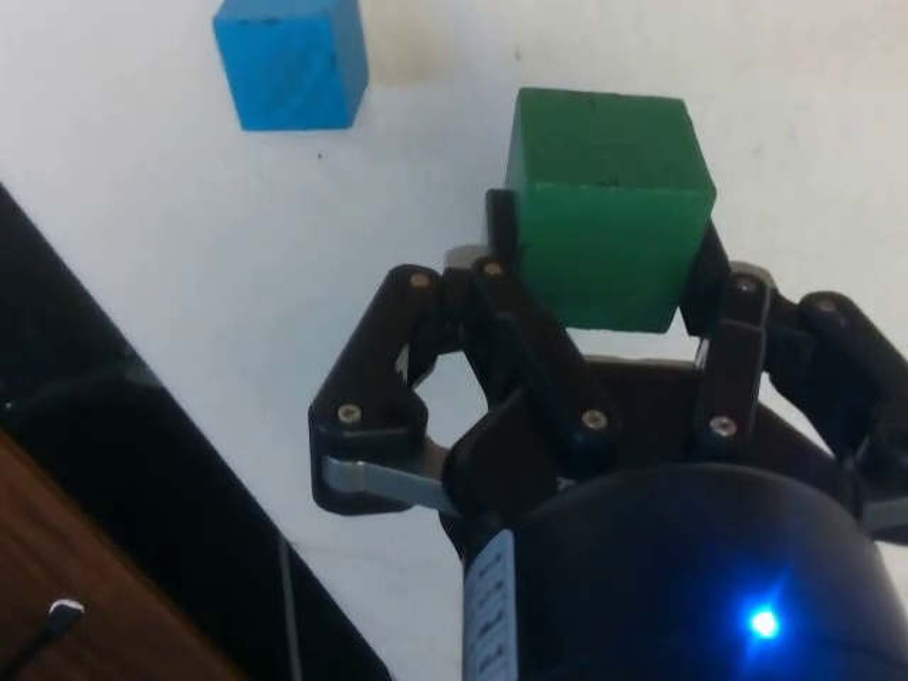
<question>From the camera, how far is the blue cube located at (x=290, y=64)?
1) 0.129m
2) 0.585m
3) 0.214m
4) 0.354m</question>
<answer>4)</answer>
